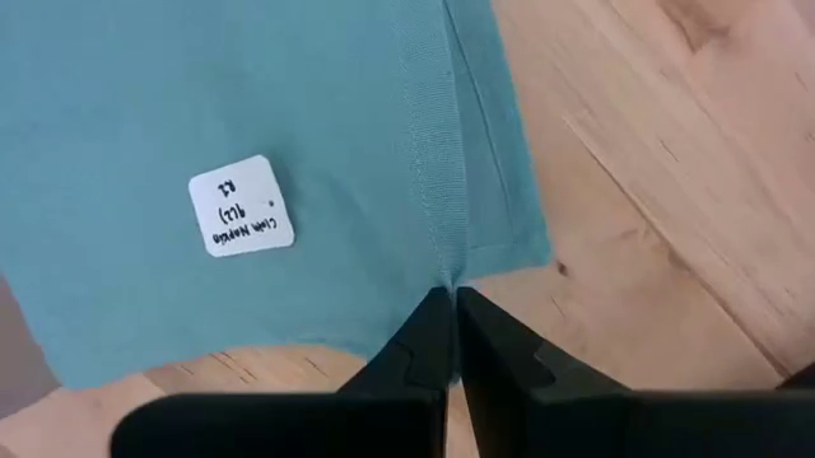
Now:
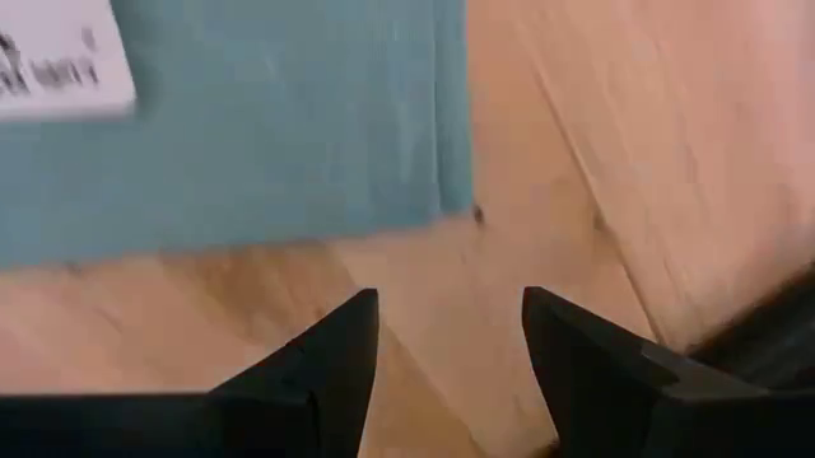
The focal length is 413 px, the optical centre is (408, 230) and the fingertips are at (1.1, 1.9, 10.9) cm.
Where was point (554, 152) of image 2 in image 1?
[618, 209]
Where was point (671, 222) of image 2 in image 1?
[754, 248]
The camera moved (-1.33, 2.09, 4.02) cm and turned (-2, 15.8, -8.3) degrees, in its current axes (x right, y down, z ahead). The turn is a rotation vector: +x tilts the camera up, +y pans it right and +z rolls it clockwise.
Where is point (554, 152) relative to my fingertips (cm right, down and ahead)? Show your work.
Same point in image 1: (618, 209)
Lens distortion: small
Without the rotation = (618, 209) rotated by (2, -15.8, 8.3) degrees = (492, 217)
Parallax in y = 217 − 152 = 65 px
Pixels from centre = 217 − 230 = -13 px
Depth = (focal length × move down − pixels from centre × move ahead) ÷ parallax = (413 × 2.09 − (-13) × 4.02) ÷ 65 = (863.17 − (-52.26)) ÷ 65 = 915.43 ÷ 65 = 14.1 cm
Right of the camera = (x − centre x) × depth ÷ focal length = (554 − 408) × 14.1 ÷ 413 = 5.0 cm
Down from the camera = (y − centre y) × depth ÷ focal length = (152 − 230) × 14.1 ÷ 413 = -2.7 cm
Offset = (right, down, depth) − fingertips = (5.0, -2.7, 14.1) − (1.1, 1.9, 10.9) = (3.9, -4.6, 3.2) cm
If I closed now, would that point be between the fingertips? no
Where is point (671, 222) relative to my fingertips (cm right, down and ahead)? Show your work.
Same point in image 1: (754, 248)
Lens distortion: small
Without the rotation = (754, 248) rotated by (2, -15.8, 8.3) degrees = (589, 266)
Parallax in x = 589 − 671 = -82 px
Pixels from centre = 589 − 408 = 181 px
Depth = (focal length × move right − pixels from centre × move ahead) ÷ parallax = (413 × (-1.33) − 181 × 4.02) ÷ (-82) = (-549.29 − 727.62) ÷ (-82) = -1276.91 ÷ (-82) = 15.6 cm
Right of the camera ≈ 10.1 cm
Down from the camera ≈ -0.3 cm
Offset = (right, down, depth) − fingertips = (10.1, -0.3, 15.6) − (1.1, 1.9, 10.9) = (9.0, -2.2, 4.7) cm
If I closed now, would that point be between the fingertips? no
